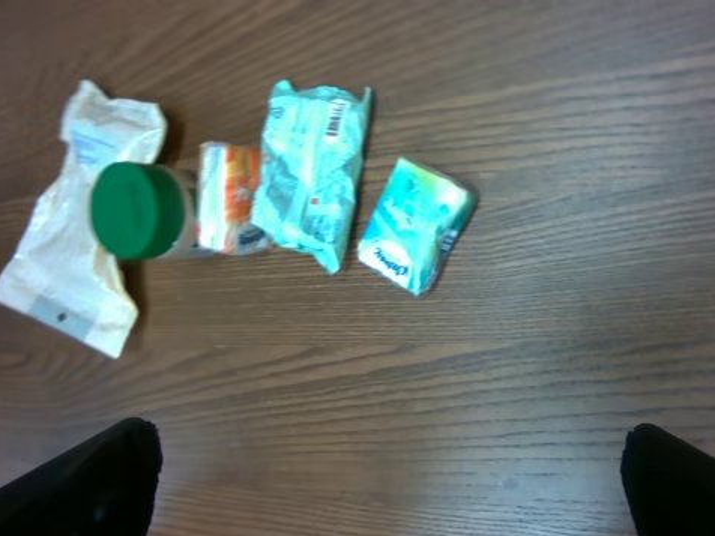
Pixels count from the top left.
Looking at the picture, what's the actual width of the packet seen at (313, 134)? Answer: 2.6 inches.
What's the actual width across the green-lidded jar seen at (143, 194)? Answer: 2.8 inches.
How long is the packet seen at (313, 134) in actual size? Answer: 4.7 inches.
Estimate the real-world distance between the packet seen at (313, 134) and the green-lidded jar seen at (143, 194). Answer: 4.7 inches.
